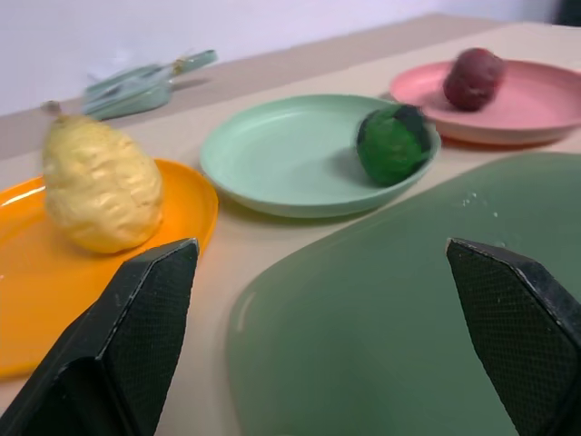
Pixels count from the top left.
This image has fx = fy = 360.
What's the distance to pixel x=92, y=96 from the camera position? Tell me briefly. Roughly 0.510m from the viewpoint.
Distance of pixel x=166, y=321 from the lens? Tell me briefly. That's 0.077m.
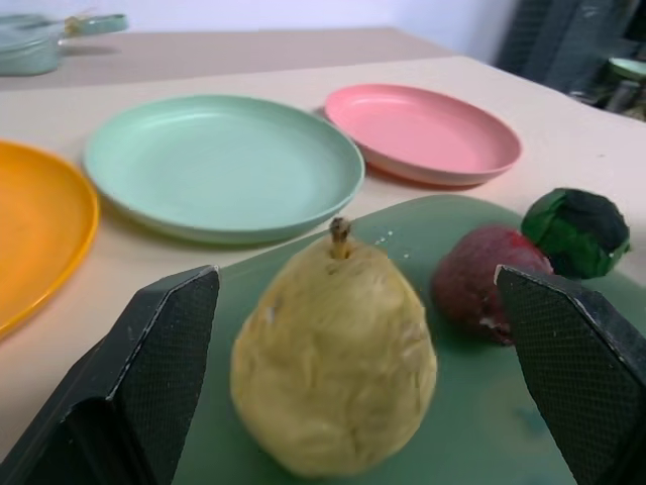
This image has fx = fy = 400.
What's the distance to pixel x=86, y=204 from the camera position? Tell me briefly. Roughly 0.230m from the viewpoint.
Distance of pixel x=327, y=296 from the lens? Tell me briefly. That's 0.108m.
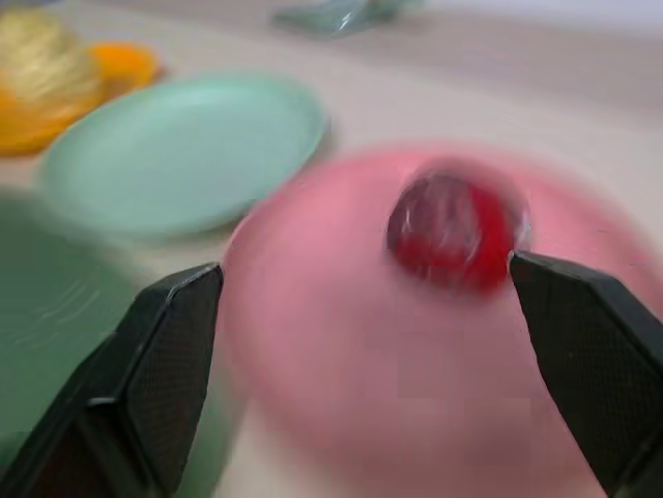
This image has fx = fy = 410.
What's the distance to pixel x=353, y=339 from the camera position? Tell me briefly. Roughly 0.182m from the viewpoint.
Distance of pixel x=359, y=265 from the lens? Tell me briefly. That's 0.211m.
